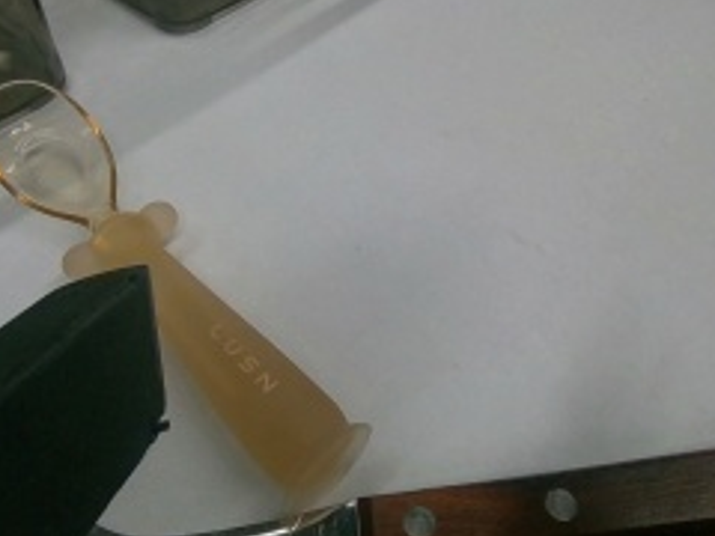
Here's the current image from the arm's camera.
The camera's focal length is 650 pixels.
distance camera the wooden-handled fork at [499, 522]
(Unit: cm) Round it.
Roughly 12cm
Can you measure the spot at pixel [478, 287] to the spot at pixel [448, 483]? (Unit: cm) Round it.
Roughly 5cm
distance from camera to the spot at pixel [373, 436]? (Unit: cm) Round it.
Roughly 14cm
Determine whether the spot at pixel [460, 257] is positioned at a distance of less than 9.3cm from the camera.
No
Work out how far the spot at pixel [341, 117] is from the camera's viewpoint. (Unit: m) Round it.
Roughly 0.20m
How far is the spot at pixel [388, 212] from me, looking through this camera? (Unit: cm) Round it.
Roughly 17cm
